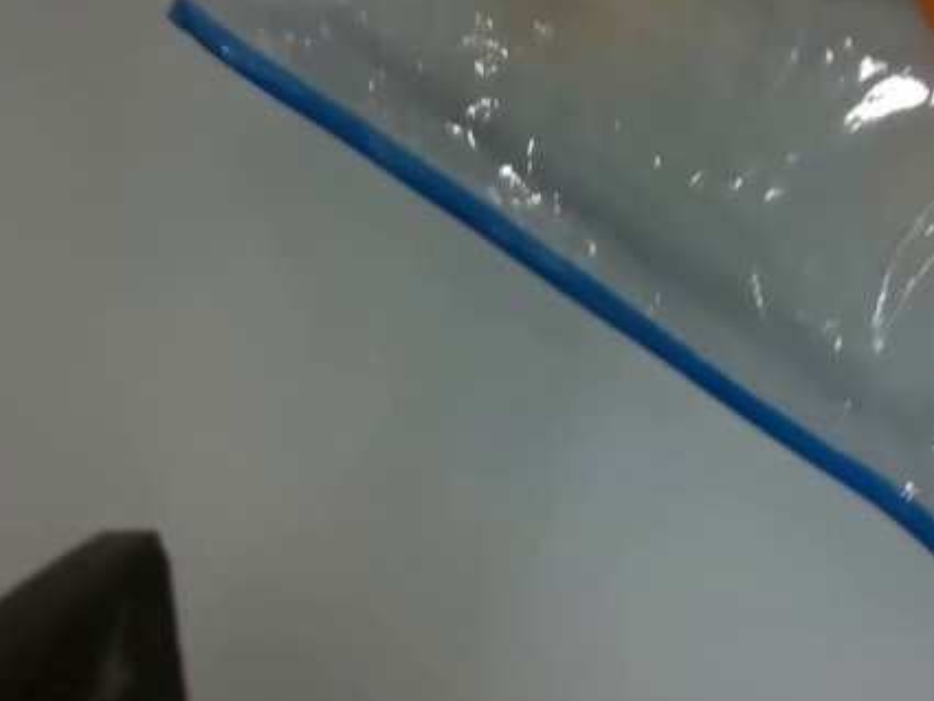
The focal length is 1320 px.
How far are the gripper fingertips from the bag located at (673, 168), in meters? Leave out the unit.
0.301
